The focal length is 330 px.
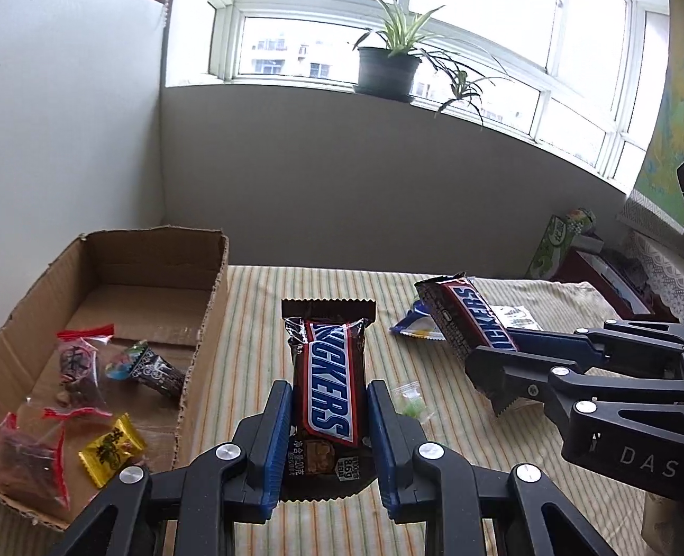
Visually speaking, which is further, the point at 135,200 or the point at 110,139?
the point at 135,200

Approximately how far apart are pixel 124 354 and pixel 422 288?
0.688 ft

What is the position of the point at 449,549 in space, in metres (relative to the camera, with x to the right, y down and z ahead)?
(0.021, 0.050, 0.042)

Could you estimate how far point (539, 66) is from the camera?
1.241 metres

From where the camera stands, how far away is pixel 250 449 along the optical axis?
7.7cm

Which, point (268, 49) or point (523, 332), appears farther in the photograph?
point (268, 49)

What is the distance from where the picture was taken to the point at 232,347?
0.253 metres

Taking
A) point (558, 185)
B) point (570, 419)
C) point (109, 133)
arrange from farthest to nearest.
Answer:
point (558, 185) > point (109, 133) > point (570, 419)

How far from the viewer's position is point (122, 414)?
0.172 meters

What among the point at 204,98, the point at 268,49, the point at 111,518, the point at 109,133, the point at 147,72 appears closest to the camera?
the point at 111,518

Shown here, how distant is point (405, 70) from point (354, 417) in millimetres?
736

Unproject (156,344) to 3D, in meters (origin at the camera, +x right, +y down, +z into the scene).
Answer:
(-0.152, 0.052, 0.232)

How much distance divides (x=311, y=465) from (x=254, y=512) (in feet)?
0.131

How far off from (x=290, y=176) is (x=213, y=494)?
71.5 centimetres

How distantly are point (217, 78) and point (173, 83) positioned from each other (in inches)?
24.78

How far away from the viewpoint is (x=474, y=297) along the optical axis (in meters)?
0.156

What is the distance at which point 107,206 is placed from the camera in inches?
16.20

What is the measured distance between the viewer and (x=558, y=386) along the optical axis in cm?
9.2

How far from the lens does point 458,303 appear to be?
151 mm

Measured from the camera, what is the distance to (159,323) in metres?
0.250

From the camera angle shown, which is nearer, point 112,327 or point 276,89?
point 112,327

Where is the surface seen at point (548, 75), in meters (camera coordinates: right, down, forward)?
(1.109, -1.115, 1.239)

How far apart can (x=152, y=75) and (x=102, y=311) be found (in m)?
0.520
